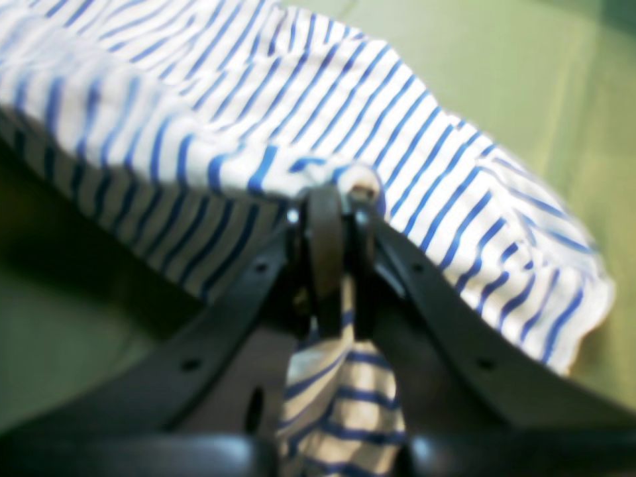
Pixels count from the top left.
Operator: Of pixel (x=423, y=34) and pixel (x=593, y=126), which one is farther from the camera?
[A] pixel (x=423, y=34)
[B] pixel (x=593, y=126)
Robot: A
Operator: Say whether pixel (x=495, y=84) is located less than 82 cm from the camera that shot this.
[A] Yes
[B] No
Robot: A
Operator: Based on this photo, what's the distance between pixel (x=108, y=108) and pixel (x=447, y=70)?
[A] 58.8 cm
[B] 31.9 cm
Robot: B
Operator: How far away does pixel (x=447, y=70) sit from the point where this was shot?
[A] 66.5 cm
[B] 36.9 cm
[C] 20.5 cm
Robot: B
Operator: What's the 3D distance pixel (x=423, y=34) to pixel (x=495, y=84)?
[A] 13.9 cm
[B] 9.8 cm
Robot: B
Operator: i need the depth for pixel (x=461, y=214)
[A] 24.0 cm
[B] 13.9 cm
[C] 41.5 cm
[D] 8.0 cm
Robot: A
